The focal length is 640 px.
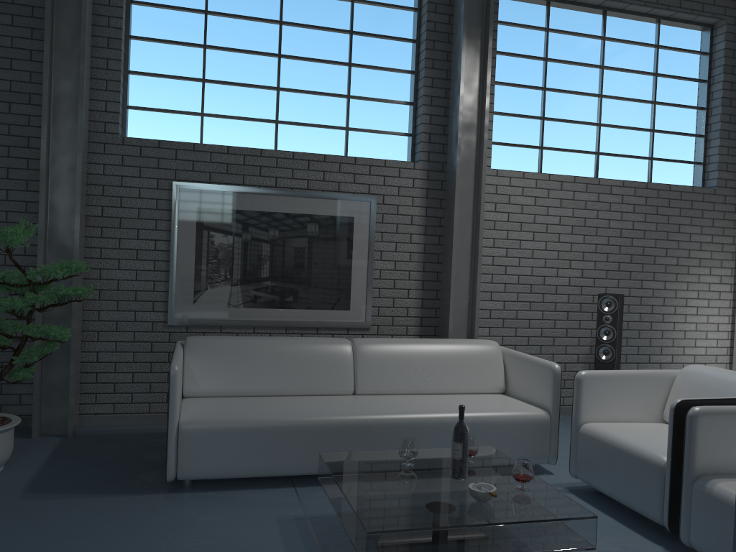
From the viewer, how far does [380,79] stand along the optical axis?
506cm

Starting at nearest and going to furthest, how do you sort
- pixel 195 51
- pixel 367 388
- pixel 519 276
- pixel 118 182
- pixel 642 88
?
pixel 367 388
pixel 118 182
pixel 195 51
pixel 519 276
pixel 642 88

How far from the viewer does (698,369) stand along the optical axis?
3.60m

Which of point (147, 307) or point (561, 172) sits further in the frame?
point (561, 172)

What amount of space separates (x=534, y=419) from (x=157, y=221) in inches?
112

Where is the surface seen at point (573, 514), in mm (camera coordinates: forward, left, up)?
(2401, -773, -900)

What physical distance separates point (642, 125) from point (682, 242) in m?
1.10

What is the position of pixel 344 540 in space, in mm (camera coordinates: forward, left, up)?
(2783, 102, -1153)

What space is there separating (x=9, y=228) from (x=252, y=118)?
7.13ft

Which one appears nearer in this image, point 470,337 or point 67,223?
point 67,223

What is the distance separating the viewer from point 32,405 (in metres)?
4.04

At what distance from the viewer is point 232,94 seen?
4.77 metres

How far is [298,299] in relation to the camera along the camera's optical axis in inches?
186

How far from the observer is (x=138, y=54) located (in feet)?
15.1

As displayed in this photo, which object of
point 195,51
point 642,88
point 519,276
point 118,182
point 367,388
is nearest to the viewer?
point 367,388

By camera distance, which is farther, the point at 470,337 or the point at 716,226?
the point at 716,226

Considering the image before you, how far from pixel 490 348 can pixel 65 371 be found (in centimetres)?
282

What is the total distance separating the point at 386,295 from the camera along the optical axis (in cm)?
493

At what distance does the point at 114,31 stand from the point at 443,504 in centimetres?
378

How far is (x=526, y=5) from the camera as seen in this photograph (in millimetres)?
5359

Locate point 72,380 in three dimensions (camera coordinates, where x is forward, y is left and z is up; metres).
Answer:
(4.09, 1.90, -0.67)

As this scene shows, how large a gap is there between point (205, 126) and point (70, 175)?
41.1 inches

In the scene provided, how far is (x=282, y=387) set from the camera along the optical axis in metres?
3.91
